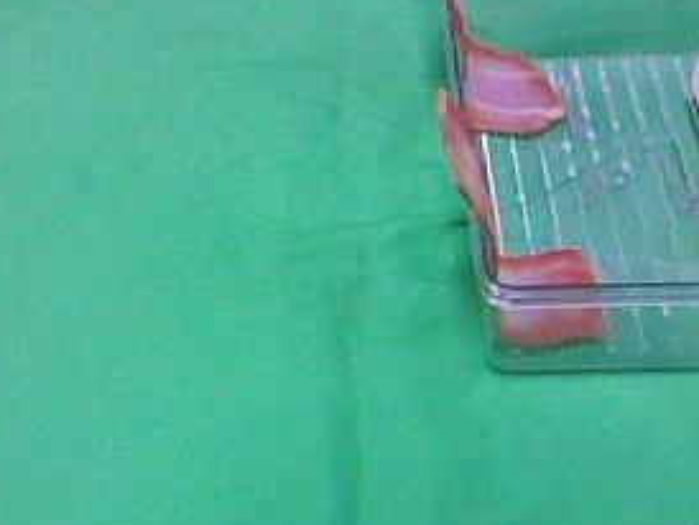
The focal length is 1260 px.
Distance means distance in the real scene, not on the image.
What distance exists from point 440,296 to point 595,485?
0.306 ft

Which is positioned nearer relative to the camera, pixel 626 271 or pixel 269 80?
pixel 626 271

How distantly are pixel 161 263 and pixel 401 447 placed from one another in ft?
0.402

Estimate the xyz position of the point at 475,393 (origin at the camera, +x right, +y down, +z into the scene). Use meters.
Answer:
(0.044, 0.046, 0.439)

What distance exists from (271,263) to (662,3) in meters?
0.209

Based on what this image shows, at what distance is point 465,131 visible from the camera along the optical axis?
41.3 centimetres

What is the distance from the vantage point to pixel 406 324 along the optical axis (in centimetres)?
45.9

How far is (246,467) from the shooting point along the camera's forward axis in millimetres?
418

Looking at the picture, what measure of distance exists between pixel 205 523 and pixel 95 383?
0.071 m

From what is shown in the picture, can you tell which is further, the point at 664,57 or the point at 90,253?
the point at 664,57

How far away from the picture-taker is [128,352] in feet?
1.477

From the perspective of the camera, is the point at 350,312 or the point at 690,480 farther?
the point at 350,312

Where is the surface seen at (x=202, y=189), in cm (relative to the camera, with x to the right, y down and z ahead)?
(-5.9, -2.9, 50.6)

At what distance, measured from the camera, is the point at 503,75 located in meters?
0.546

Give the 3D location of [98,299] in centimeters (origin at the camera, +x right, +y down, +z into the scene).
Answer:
(-9.4, 1.4, 46.7)

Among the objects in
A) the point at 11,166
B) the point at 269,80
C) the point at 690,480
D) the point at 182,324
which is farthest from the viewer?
the point at 269,80

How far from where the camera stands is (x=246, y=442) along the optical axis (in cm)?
42.5

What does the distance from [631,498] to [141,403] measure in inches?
6.60

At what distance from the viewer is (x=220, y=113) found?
0.537 m

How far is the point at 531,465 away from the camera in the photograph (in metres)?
0.419

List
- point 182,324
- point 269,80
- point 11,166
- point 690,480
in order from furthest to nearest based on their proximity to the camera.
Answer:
point 269,80 → point 11,166 → point 182,324 → point 690,480

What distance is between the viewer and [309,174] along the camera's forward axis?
511mm

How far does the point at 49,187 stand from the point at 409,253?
149 millimetres
